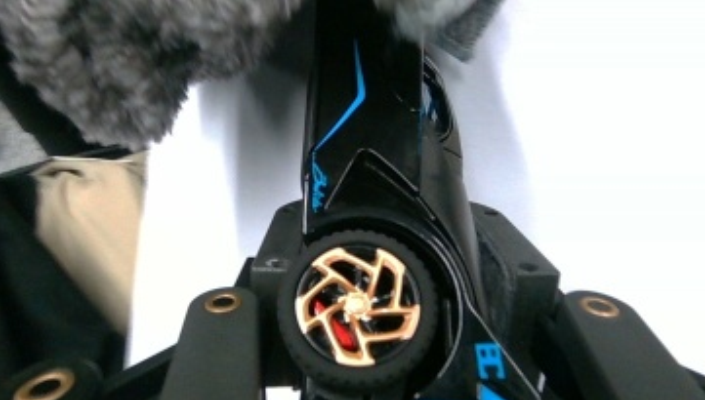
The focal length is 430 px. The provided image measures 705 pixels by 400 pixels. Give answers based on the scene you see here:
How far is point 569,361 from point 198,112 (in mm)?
148

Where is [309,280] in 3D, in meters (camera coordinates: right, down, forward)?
(-0.007, 0.013, 0.071)

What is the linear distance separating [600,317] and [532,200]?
0.253ft

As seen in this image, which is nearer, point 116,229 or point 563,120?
point 563,120

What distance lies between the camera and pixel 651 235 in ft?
0.436

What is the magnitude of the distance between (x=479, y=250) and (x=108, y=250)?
9.17 inches

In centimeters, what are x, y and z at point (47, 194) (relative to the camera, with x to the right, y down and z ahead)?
(-19.7, -0.4, 26.8)

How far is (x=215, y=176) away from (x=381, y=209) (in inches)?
3.59

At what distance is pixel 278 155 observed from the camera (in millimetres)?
153

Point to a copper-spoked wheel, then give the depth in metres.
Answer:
(356, 305), 0.068 metres

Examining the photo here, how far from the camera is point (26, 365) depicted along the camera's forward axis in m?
0.181

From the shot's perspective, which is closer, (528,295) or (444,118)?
(528,295)

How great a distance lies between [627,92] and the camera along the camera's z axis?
0.524 feet

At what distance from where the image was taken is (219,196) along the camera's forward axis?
0.479ft

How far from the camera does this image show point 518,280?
73 mm

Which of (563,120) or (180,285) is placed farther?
(563,120)

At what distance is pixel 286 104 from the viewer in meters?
0.164

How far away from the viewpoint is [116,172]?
0.262 meters
